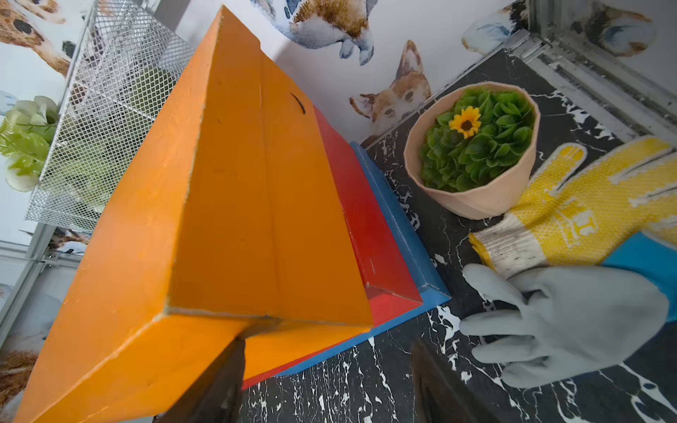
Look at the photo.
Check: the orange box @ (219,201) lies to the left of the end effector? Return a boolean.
True
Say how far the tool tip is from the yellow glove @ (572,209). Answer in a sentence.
Distance is 33.0 cm.
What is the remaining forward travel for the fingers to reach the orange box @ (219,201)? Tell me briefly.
The orange box @ (219,201): 2.2 cm.
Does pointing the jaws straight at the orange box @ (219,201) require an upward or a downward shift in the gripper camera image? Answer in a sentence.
Go up.
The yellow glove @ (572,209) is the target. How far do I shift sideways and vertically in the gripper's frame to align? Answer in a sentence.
Move the gripper 27.4 cm to the right and 2.6 cm down.
